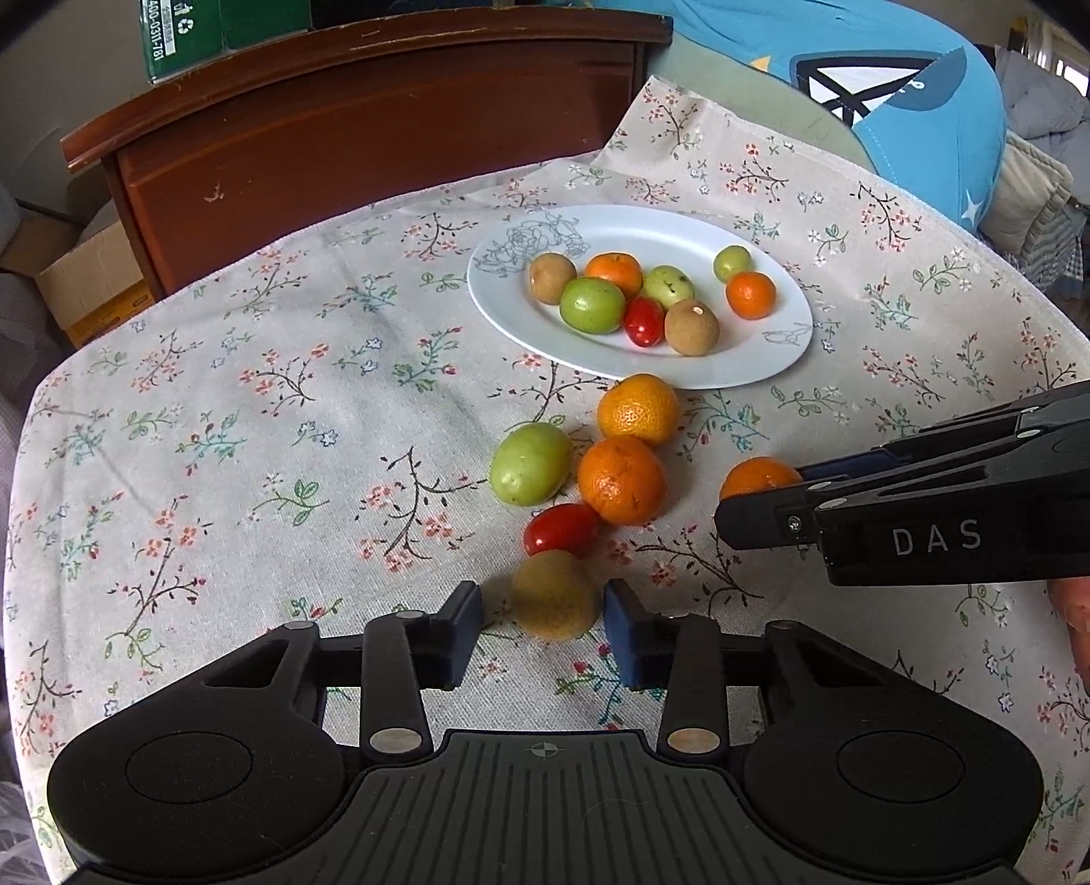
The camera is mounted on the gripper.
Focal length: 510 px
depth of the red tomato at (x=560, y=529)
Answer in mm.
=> Its depth is about 171 mm.
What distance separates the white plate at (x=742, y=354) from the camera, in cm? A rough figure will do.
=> 24 cm or so.
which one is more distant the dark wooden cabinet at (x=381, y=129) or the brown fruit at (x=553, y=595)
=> That would be the dark wooden cabinet.
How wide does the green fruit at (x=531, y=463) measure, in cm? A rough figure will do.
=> Around 3 cm, I'd say.
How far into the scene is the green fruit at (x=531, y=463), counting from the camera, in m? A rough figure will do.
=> 0.18 m from the camera.
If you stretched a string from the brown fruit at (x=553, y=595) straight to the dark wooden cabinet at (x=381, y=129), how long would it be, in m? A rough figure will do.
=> That's roughly 0.35 m.
